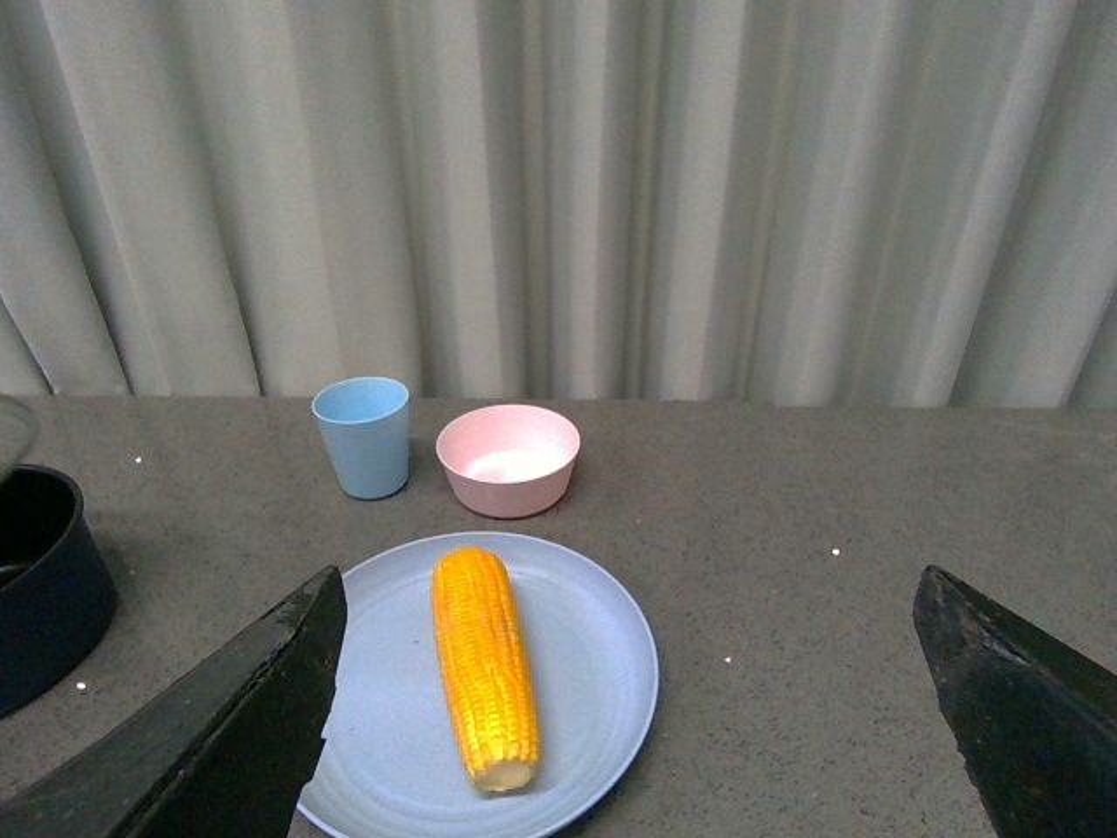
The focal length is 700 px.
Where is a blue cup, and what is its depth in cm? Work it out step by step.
Position in the image: (362, 463)
Endpoints: (361, 377), (361, 498)
Apparent span = 498 - 377 = 121 px
Physical span: about 10.4 cm
Distance from the camera = focal length * physical span / apparent span = 700 * 10.4 / 121 = 60.2 cm
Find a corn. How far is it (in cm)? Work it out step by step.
Position in the image: (482, 655)
Endpoints: (441, 676), (527, 661)
Apparent span = sqrt((527 - 441)^2 + (676 - 661)^2) = 87 px
Physical span: about 4.8 cm
Distance from the camera = focal length * physical span / apparent span = 700 * 4.8 / 87 = 38.6 cm
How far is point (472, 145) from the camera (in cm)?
61.0
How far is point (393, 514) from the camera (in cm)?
56.7
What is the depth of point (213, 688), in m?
0.073
